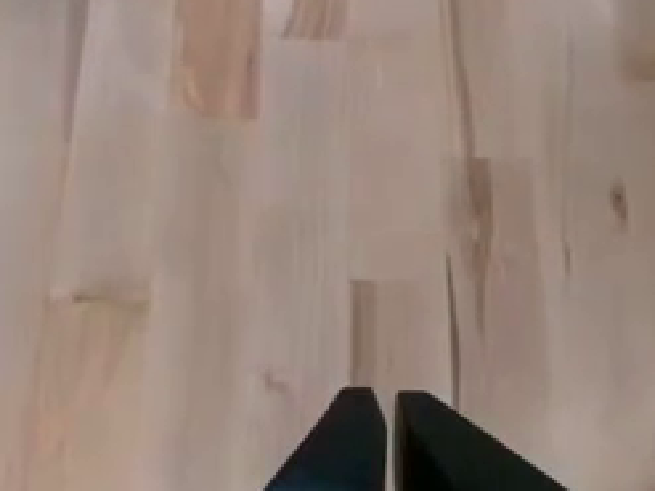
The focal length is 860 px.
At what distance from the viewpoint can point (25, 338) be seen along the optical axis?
0.367 meters

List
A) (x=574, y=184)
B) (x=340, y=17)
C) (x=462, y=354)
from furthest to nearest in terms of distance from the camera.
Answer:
(x=340, y=17) → (x=574, y=184) → (x=462, y=354)

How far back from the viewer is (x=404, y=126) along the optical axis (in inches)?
16.54

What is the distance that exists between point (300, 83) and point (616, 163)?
15.8 centimetres

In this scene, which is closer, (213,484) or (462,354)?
(213,484)

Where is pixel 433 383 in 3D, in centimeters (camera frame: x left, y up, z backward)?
(-4.5, -5.9, -36.8)

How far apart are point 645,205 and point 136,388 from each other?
249 millimetres

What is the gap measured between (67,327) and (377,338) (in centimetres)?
13.4

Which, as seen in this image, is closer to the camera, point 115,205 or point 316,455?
point 316,455

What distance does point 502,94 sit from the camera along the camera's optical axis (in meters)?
0.431

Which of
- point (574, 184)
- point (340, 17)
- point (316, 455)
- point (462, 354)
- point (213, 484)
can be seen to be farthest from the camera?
point (340, 17)

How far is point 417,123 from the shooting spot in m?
0.421

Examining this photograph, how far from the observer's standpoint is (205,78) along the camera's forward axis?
0.425 meters

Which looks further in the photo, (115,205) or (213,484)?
(115,205)

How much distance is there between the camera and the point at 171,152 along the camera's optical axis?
0.408 meters

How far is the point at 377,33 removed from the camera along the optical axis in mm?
442

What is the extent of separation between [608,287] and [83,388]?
0.236 m

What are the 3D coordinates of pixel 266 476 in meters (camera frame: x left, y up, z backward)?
(0.025, -0.094, -0.349)

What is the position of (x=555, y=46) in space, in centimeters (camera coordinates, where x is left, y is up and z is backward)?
(-11.6, 10.1, -44.4)

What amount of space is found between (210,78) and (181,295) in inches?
4.49

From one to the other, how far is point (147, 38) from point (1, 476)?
0.720 ft

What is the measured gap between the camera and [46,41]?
0.429 meters

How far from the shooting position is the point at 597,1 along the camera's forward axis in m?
0.457
